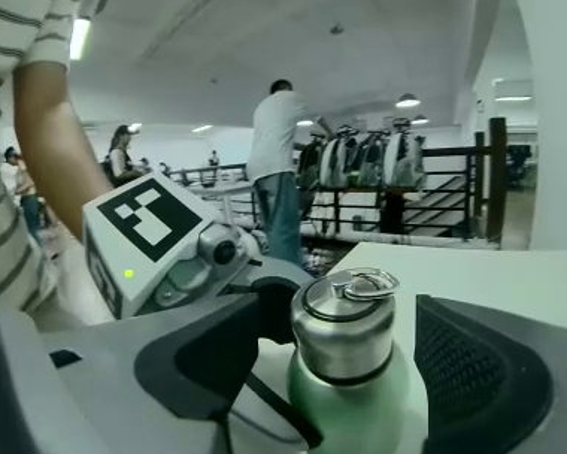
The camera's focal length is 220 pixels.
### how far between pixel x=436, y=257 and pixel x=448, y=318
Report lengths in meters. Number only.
0.409

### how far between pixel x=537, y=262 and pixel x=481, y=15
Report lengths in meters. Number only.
2.122

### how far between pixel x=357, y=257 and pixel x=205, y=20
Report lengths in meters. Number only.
3.518

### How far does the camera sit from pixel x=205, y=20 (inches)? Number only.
89.1

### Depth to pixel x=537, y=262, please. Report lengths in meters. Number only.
0.254

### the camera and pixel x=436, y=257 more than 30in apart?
no

